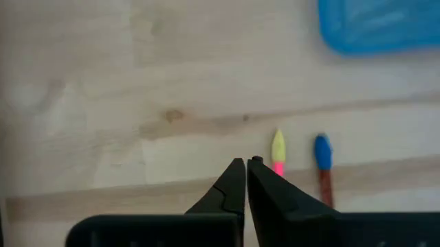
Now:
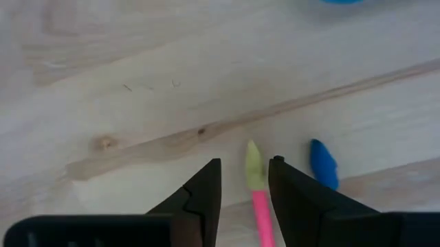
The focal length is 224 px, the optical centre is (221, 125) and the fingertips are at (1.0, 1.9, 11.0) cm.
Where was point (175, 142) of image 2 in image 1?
[226, 123]
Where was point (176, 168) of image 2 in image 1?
[223, 142]
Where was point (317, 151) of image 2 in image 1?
[319, 144]
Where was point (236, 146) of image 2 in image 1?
[267, 132]
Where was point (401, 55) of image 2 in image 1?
[379, 91]
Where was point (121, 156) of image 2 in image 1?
[184, 127]
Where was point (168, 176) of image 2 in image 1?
[215, 147]
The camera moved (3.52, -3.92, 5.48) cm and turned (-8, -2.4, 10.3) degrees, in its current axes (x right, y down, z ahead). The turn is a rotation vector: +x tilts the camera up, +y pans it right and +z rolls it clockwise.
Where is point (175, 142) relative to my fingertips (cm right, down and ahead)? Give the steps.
In image 1: (226, 123)
Lens distortion: small
Without the rotation = (226, 123) rotated by (8, 2.4, -10.3) degrees = (232, 90)
Parallax in x = 232 - 175 = 57 px
Pixels from centre = 232 - 221 = 11 px
Depth = (focal length * move right - pixels from centre * move ahead) / parallax = (224 * 3.52 - 11 * 5.48) / 57 = (788.48 - 60.28) / 57 = 728.2 / 57 = 12.8 cm
Right of the camera = (x - centre x) * depth / focal length = (175 - 221) * 12.8 / 224 = -2.6 cm
Down from the camera = (y - centre y) * depth / focal length = (142 - 125) * 12.8 / 224 = 1.0 cm
Offset = (right, down, depth) - fingertips = (-2.6, 1.0, 12.8) - (1.0, 1.9, 11.0) = (-3.6, -0.9, 1.8) cm
Would closing now pinch that exact spot? no
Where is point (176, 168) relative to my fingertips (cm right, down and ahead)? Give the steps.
In image 1: (223, 142)
Lens distortion: small
Without the rotation = (223, 142) rotated by (8, 2.4, -10.3) degrees = (233, 109)
Parallax in y = 109 - 168 = -59 px
Pixels from centre = 109 - 125 = -16 px
Depth = (focal length * move down - pixels from centre * move ahead) / parallax = (224 * (-3.92) - (-16) * 5.48) / (-59) = (-878.08 - (-87.68)) / (-59) = -790.4 / (-59) = 13.4 cm
Right of the camera = (x - centre x) * depth / focal length = (176 - 221) * 13.4 / 224 = -2.7 cm
Down from the camera = (y - centre y) * depth / focal length = (168 - 125) * 13.4 / 224 = 2.6 cm
Offset = (right, down, depth) - fingertips = (-2.7, 2.6, 13.4) - (1.0, 1.9, 11.0) = (-3.7, 0.7, 2.4) cm
Would closing now pinch that exact spot? no
